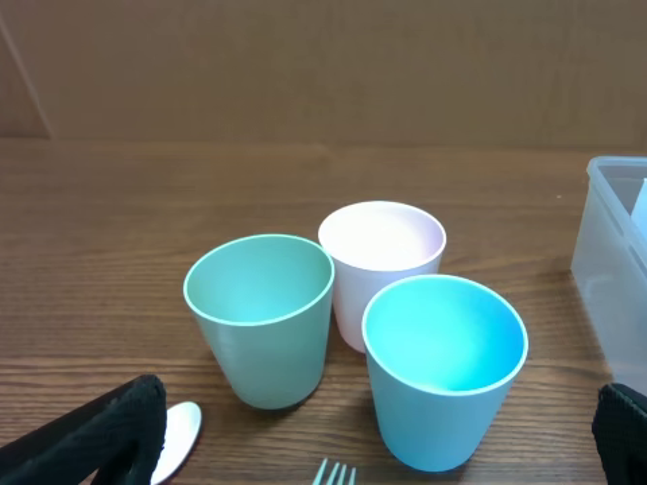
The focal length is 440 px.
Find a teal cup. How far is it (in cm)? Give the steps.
Position in the image: (258, 283)
Opposite edges: (238, 240), (314, 388)
Apparent size = √((314 - 238)² + (388 - 240)²) = 166 px
Physical size ≈ 9.9 cm
Distance = focal length × physical size / apparent size = 440 × 9.9 / 166 = 26.2 cm
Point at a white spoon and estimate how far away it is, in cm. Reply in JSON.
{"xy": [183, 415], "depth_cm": 24.9}
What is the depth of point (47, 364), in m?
0.283
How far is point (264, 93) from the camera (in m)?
0.547
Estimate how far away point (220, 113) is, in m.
0.560
